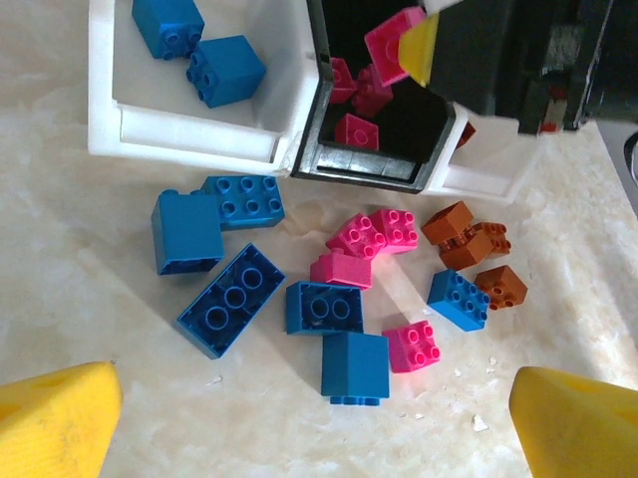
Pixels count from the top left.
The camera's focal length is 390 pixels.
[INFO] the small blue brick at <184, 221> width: 3.7 centimetres
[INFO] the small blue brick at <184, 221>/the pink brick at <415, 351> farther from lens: the pink brick
